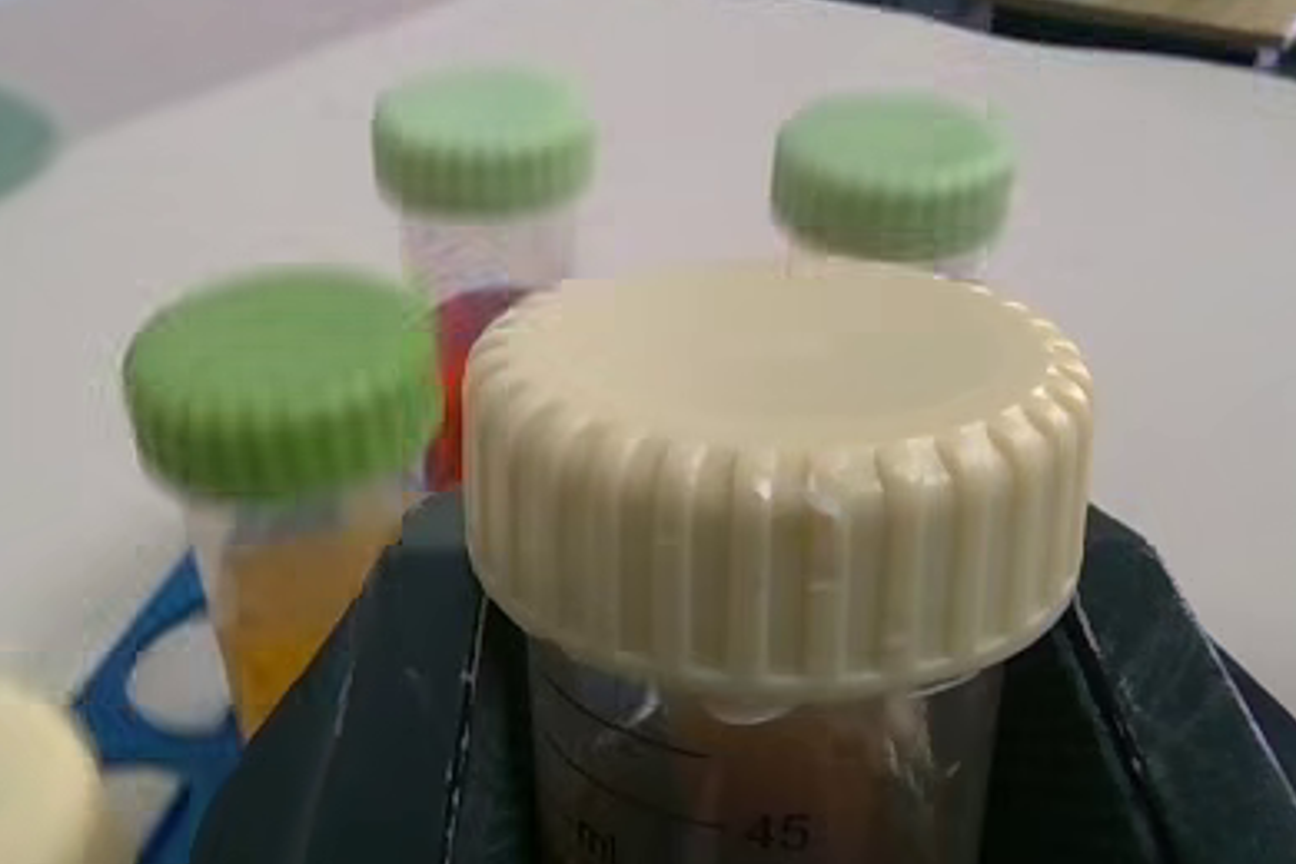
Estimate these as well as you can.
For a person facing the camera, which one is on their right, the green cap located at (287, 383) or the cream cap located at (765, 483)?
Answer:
the green cap
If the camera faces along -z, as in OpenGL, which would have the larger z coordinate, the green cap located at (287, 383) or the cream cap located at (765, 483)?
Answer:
the cream cap
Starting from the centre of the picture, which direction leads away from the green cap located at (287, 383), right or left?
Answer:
right
